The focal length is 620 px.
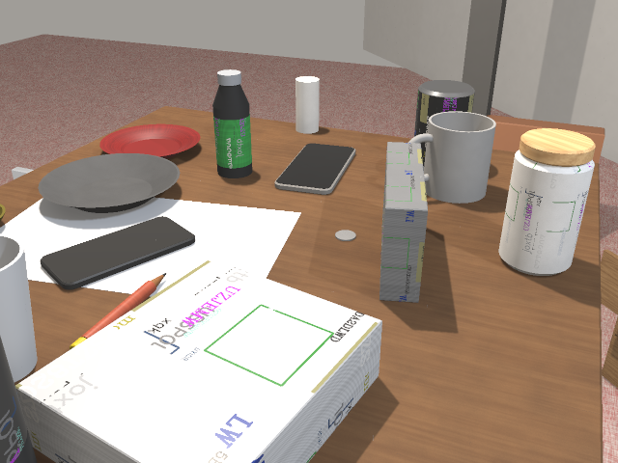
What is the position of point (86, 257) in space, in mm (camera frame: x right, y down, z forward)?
(-227, 26, 634)

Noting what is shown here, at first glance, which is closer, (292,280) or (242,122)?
(292,280)

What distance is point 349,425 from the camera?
0.444m

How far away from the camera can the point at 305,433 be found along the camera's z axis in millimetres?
398

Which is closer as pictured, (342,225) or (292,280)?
(292,280)

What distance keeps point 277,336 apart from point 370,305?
15.1 centimetres

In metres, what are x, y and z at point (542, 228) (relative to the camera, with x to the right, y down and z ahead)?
(0.221, -0.003, 0.590)

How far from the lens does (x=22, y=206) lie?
756 mm

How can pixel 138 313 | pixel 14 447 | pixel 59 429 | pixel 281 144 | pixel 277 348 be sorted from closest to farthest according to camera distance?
pixel 14 447 < pixel 59 429 < pixel 277 348 < pixel 138 313 < pixel 281 144

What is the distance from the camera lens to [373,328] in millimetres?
455

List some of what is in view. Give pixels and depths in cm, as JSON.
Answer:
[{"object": "phone", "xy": [115, 252], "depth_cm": 64.3}, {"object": "bottle", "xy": [232, 126], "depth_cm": 79.8}, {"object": "cylinder", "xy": [307, 104], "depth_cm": 96.8}, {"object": "box", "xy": [403, 223], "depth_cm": 54.1}]

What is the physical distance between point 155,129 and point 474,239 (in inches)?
21.00

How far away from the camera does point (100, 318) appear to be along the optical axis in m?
0.556

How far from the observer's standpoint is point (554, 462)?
416 mm

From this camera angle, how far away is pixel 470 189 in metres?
0.759

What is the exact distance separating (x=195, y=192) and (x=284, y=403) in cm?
45.4

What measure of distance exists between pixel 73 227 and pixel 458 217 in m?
0.444

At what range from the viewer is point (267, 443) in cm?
35.9
